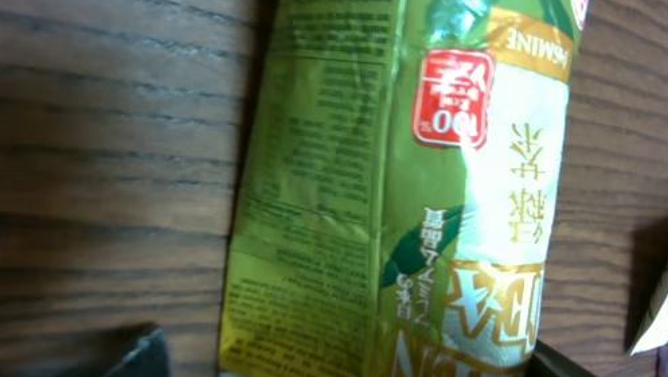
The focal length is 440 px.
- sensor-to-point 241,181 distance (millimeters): 101
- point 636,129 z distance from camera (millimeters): 203
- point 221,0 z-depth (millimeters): 96
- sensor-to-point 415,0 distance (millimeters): 72
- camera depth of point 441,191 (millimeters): 74
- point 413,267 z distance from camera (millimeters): 77
